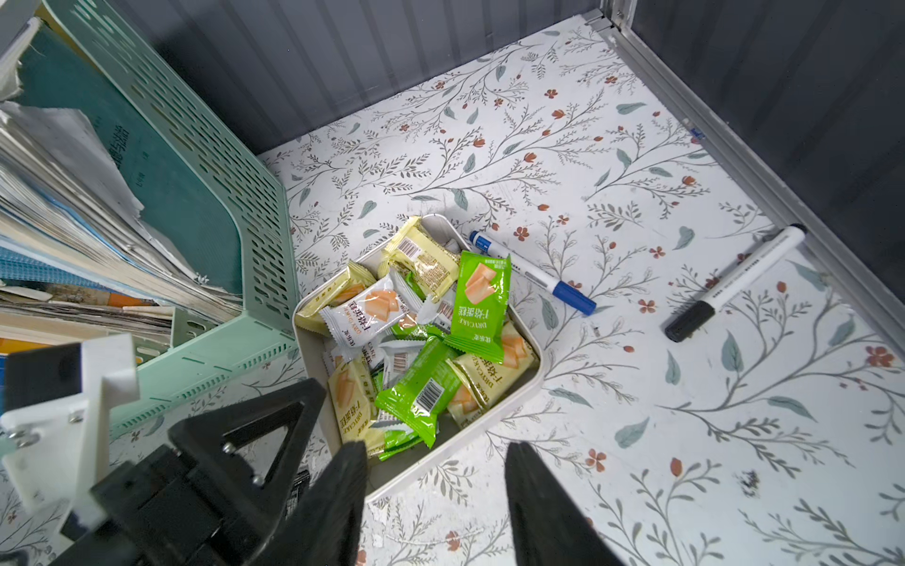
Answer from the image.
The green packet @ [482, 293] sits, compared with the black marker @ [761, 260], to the left in the photo.
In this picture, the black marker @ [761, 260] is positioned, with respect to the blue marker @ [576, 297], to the right.
